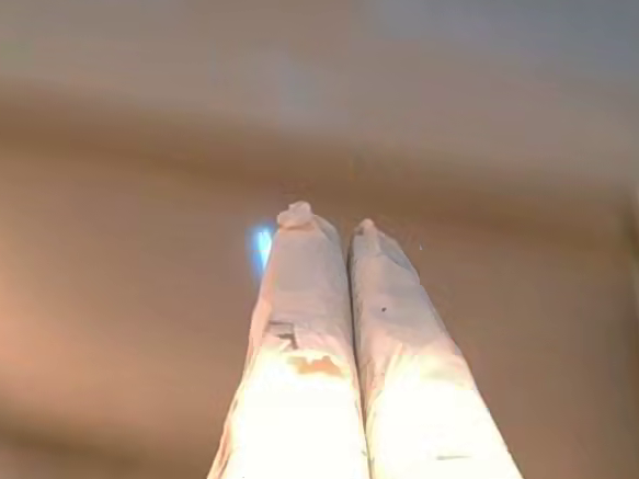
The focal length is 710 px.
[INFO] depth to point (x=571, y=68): 279 mm
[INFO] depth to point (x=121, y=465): 266 mm
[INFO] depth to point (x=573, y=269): 306 mm
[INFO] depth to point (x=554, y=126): 285 mm
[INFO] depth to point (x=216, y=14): 279 mm
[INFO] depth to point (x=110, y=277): 287 mm
